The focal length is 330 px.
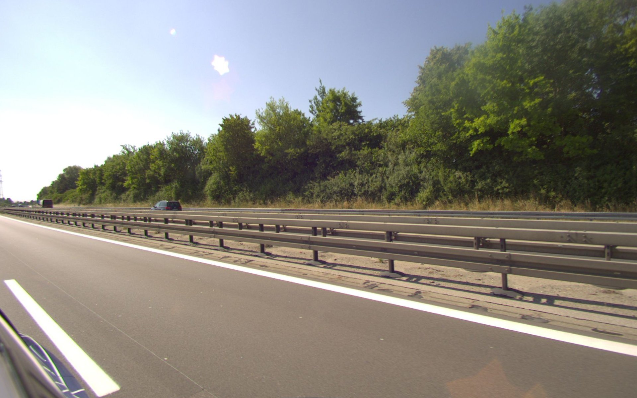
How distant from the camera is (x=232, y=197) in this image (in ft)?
136

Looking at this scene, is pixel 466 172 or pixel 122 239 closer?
pixel 122 239

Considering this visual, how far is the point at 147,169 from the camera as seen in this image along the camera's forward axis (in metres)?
61.7

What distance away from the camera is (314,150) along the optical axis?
109ft

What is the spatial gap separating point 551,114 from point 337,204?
1572 cm

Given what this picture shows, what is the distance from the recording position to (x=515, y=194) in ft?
69.6

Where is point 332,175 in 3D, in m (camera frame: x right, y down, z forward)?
(1.80, -2.06, 31.98)

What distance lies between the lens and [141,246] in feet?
38.8

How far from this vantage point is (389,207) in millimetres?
25621

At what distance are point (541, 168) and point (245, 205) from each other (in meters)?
28.9

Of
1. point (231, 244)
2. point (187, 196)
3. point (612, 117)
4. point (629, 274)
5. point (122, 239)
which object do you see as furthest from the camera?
point (187, 196)

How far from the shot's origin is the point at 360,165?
29083 mm

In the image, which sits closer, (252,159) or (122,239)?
(122,239)

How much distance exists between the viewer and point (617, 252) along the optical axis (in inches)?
209

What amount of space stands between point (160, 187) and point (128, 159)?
12097 millimetres

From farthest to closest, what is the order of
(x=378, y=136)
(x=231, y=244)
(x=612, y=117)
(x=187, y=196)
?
(x=187, y=196), (x=378, y=136), (x=612, y=117), (x=231, y=244)

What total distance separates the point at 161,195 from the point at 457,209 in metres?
48.1

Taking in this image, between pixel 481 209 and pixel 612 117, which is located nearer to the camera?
pixel 481 209

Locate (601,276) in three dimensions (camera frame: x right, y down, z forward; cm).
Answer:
(362, 96, 416)

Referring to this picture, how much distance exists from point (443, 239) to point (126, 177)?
77.6 metres

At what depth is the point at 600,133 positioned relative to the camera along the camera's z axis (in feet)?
66.4

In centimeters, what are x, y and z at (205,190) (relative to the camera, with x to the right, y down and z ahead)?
(-1467, -94, 4483)

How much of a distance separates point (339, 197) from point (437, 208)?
30.4 feet
